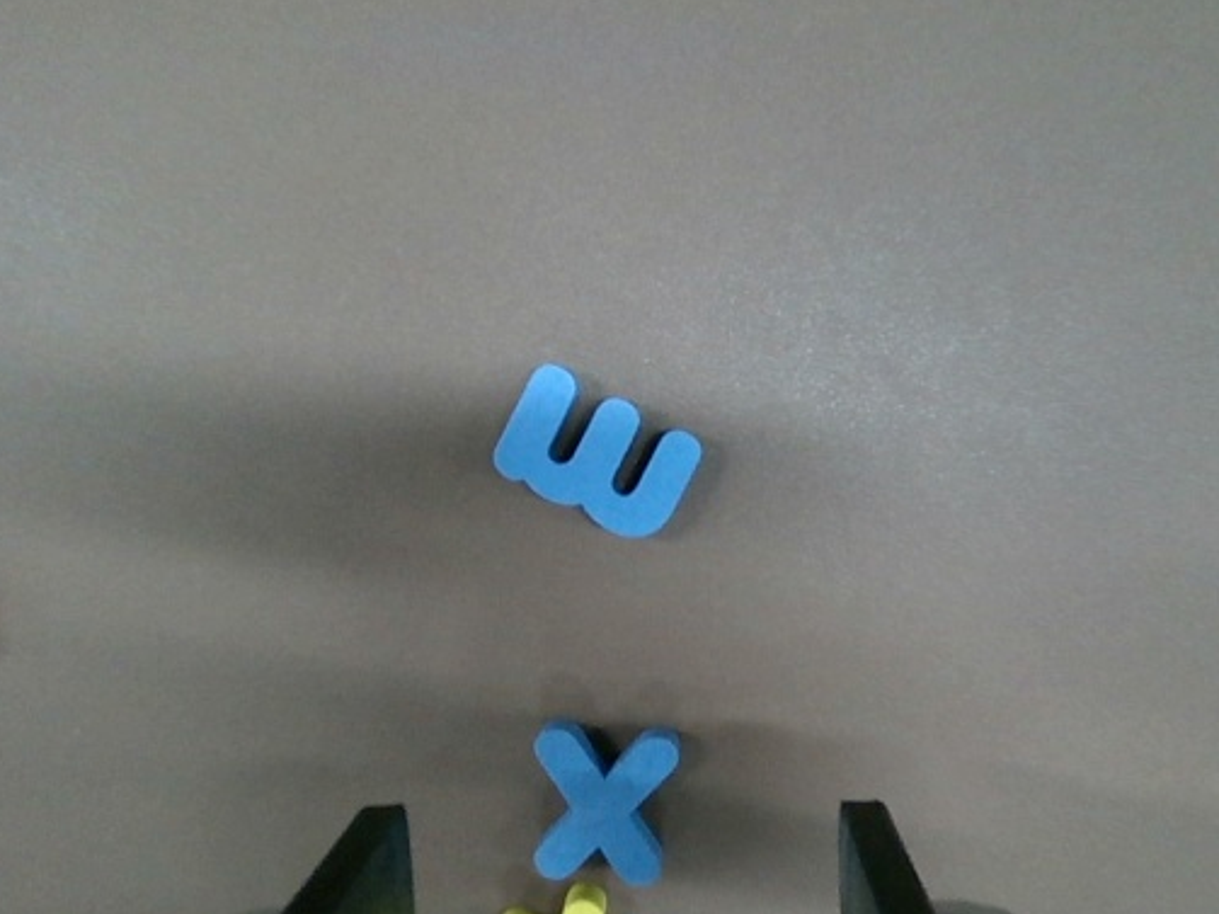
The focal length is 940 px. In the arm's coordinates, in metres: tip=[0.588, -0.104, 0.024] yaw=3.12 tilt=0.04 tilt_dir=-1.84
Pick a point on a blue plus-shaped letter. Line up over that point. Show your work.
Blue plus-shaped letter: at (602, 823)
Spot straight below the gripper: (630, 780)
Offset right in the picture ≈ -0.006 m
Offset up in the picture ≈ -0.009 m
Picture right, in the arm's axes = (cos(yaw), sin(yaw)) = (cos(3.12), sin(3.12)) = (-1.000, 0.022)
Picture up, in the arm's axes = (-sin(yaw), cos(yaw)) = (-0.022, -1.000)
Move = offset right · picture right + offset up · picture up = -0.006 · (-1.000, 0.022) + (-0.009) · (-0.022, -1.000) = (0.006, 0.009) m
New position = tip + move = (0.588, -0.104) + (0.006, 0.009) = (0.594, -0.095) m
Length of the move = √(0.006² + 0.009²) = 0.011 m
Already lined up (within 0.02 m)? 0.011 < 0.02, so yes
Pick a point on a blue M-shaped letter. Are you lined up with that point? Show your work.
Blue M-shaped letter: at (580, 478)
Spot straight below the gripper: (630, 780)
Offset right in the picture ≈ -0.008 m
Offset up in the picture ≈ 0.062 m
Picture right, in the arm's axes = (cos(yaw), sin(yaw)) = (cos(3.12), sin(3.12)) = (-1.000, 0.022)
Picture up, in the arm's axes = (-sin(yaw), cos(yaw)) = (-0.022, -1.000)
Move = offset right · picture right + offset up · picture up = -0.008 · (-1.000, 0.022) + 0.062 · (-0.022, -1.000) = (0.007, -0.062) m
New position = tip + move = (0.588, -0.104) + (0.007, -0.062) = (0.595, -0.166) m
Length of the move = √(0.007² + (-0.062)²) = 0.062 m
Lined up (within 0.02 m)? 0.062 ≥ 0.02, so no
